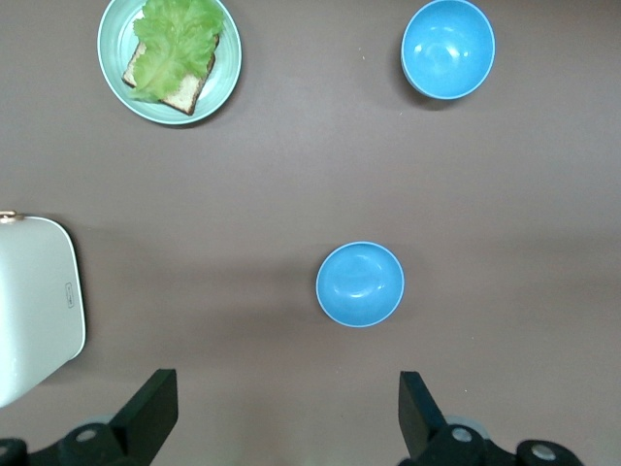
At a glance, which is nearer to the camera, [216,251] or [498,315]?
[216,251]

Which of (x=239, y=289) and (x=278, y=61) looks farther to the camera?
(x=239, y=289)

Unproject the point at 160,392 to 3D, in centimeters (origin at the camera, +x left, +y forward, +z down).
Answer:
(5.5, 13.5, 5.6)

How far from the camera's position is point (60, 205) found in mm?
577

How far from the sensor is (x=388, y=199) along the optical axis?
1.983ft

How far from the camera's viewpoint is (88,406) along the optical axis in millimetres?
629

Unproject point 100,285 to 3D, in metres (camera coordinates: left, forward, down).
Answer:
(0.342, 0.599, 0.078)

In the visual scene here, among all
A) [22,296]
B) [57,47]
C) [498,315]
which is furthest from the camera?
[498,315]

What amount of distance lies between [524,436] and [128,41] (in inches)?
36.79

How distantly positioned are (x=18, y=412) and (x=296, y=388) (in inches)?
18.26

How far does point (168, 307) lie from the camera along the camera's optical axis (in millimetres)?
611

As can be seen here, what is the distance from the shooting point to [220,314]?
618mm

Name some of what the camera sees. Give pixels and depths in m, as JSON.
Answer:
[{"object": "sky-blue bowl", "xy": [448, 47], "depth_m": 0.570}, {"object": "blue bowl", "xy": [359, 283], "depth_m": 0.612}, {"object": "toaster", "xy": [34, 306], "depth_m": 0.483}, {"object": "plate", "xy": [114, 73], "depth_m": 0.542}]

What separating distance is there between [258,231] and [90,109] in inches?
12.19

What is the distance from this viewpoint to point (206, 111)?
1.836 feet

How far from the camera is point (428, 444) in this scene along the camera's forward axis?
0.11 metres

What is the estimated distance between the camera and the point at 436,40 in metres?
0.57

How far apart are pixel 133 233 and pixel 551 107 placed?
2.280 ft
